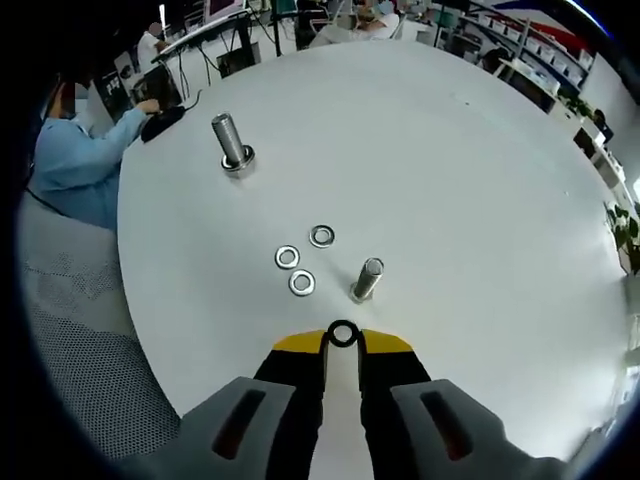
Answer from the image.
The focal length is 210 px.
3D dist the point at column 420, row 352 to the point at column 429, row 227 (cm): 9.9
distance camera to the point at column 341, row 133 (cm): 21.7
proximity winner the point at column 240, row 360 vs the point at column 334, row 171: point at column 240, row 360
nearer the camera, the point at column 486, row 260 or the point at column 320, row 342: point at column 320, row 342
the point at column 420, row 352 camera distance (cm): 12.1
